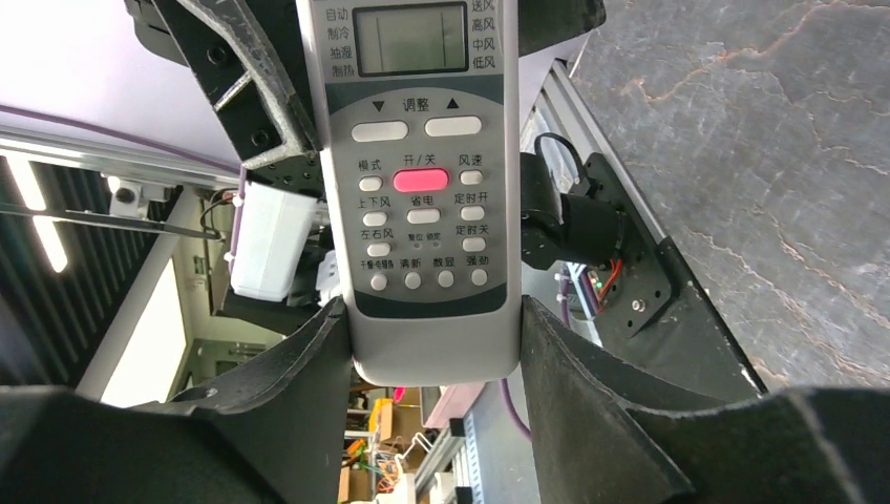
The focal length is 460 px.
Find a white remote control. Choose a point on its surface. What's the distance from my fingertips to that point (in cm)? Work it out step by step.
Where the fingertips would meet: at (438, 305), depth ≈ 14.9 cm
White remote control: at (412, 62), depth ≈ 11.1 cm
Ahead = object depth - fingertip depth = 11.1 - 14.9 = -3.8 cm
Right of the fingertips ≈ -0.6 cm
Down from the fingertips ≈ -6.4 cm
Total distance = √(ahead² + right² + down²) = √((-3.8)² + (-0.6)² + (-6.4)²) = 7.5 cm
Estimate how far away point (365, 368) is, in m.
0.139
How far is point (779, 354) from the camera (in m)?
0.269
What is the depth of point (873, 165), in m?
0.236
